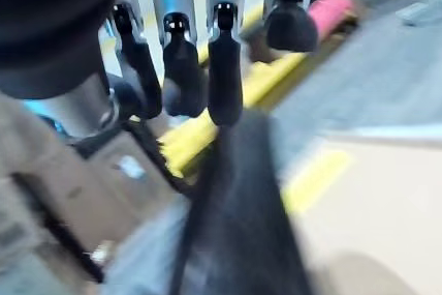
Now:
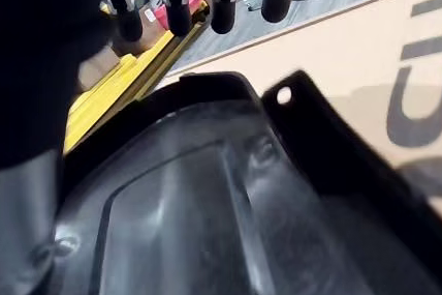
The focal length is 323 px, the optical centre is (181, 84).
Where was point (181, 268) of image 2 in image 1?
out of view
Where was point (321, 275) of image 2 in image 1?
out of view
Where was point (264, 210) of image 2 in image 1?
out of view
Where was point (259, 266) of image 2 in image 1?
out of view
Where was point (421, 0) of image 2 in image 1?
out of view
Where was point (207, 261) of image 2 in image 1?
out of view
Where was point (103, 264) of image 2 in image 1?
out of view
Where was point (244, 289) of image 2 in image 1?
out of view
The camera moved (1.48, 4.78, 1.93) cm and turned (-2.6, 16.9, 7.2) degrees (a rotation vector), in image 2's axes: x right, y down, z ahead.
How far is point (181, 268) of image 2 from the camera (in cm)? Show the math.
Same point in image 1: out of view, so can't triangulate
Estimated depth ≈ 11.8 cm
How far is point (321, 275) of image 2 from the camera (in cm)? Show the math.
Same point in image 1: out of view, so can't triangulate
Estimated depth ≈ 9.8 cm
